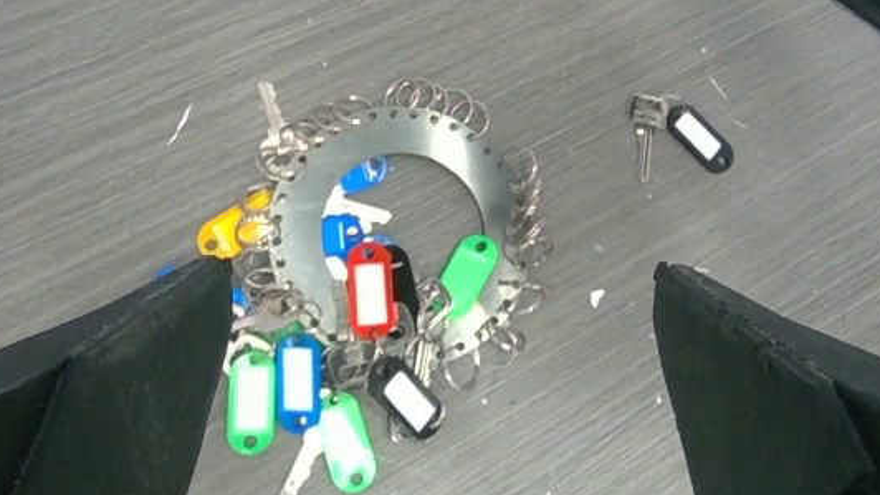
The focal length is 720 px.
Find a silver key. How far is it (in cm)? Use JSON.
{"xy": [645, 106], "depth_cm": 42.3}
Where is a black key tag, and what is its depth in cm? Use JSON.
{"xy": [688, 128], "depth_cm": 41.9}
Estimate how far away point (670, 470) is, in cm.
37.4
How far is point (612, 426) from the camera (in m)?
0.375
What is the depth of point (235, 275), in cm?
36.1
